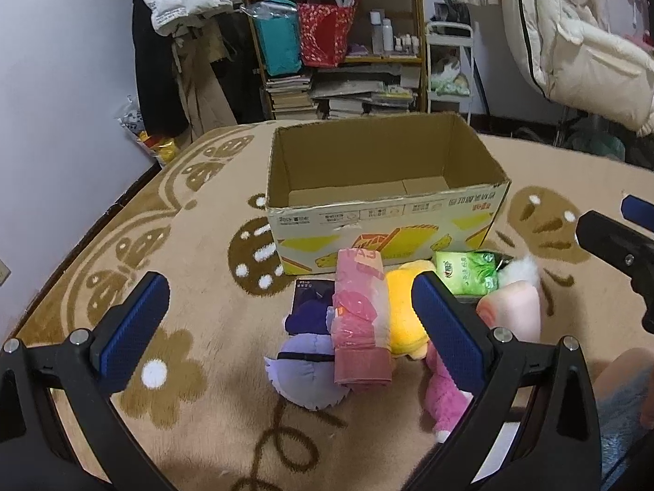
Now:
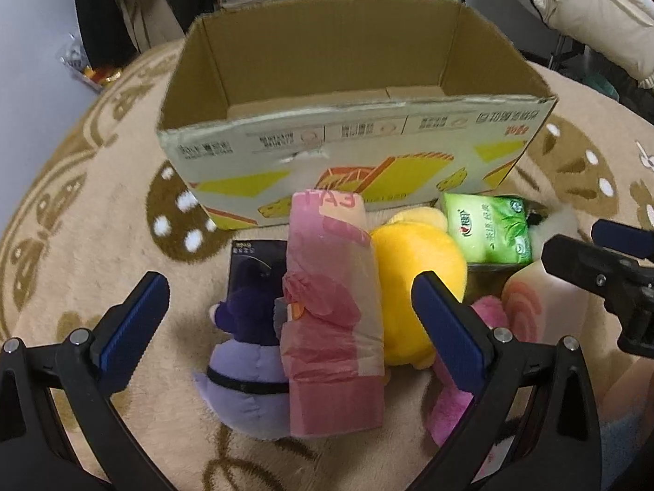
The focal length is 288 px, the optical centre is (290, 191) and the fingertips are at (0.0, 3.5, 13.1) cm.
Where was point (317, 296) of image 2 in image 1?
[352, 303]
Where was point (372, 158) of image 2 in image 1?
[386, 229]
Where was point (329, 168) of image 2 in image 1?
[361, 234]
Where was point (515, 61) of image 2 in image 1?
[487, 158]
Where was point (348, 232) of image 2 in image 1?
[371, 271]
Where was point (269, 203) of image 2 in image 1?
[322, 256]
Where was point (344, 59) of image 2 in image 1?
[373, 161]
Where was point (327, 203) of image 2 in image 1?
[359, 255]
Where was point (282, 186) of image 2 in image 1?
[333, 245]
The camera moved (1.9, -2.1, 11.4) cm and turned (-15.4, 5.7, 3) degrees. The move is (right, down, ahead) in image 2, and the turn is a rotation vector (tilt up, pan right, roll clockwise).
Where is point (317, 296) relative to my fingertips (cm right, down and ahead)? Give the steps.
Match in image 1: (352, 303)
Lens distortion: too large to triangulate
Depth by eye: about 12.7 cm
Right of the camera: about 1.2 cm
Down from the camera: about 4.9 cm
From the fingertips = (right, down, depth) - fingertips = (1.2, 4.9, 12.7) - (0.0, 3.5, 13.1) = (1.2, 1.4, -0.4) cm
Is that point where the fingertips would close? maybe
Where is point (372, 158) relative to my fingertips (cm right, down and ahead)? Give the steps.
Match in image 1: (386, 229)
Lens distortion: too large to triangulate
Depth by eye: about 15.5 cm
Right of the camera = (x - centre x) * depth / focal length = (372 - 290) * 15.5 / 288 = 4.4 cm
Down from the camera = (y - centre y) * depth / focal length = (158 - 191) * 15.5 / 288 = -1.8 cm
From the fingertips = (right, down, depth) - fingertips = (4.4, -1.8, 15.5) - (0.0, 3.5, 13.1) = (4.4, -5.3, 2.4) cm
Is that point where the fingertips would close? no
